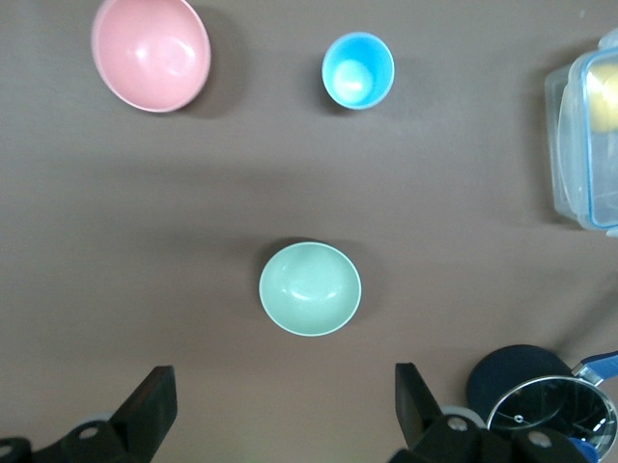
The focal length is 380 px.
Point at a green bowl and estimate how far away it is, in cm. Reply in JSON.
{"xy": [310, 284], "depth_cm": 54.2}
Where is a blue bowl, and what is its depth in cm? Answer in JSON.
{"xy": [357, 65], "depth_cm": 45.9}
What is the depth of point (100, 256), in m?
0.549
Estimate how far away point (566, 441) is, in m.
0.095
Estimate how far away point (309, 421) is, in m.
0.608
